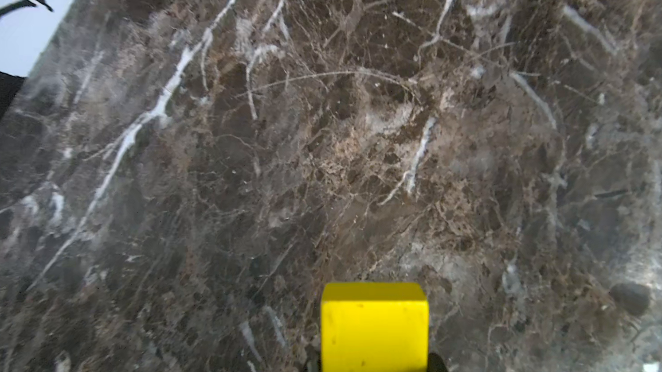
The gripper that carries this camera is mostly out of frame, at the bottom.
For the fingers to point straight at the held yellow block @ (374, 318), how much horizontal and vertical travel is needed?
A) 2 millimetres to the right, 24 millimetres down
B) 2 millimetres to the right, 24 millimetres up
B)
